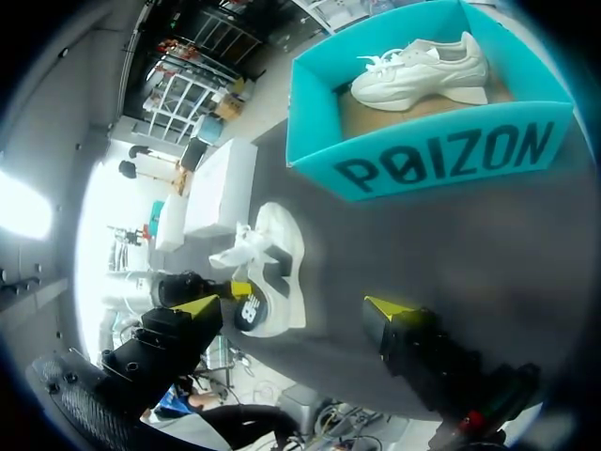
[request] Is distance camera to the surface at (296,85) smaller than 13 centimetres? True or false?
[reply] False.
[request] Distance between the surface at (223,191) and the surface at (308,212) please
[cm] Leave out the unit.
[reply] 25.9
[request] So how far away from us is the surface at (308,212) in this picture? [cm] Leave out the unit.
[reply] 42.0
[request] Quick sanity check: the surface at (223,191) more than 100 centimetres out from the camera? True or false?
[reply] False.
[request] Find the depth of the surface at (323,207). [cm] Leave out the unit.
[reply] 39.5
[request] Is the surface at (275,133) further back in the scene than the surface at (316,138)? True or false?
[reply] True.
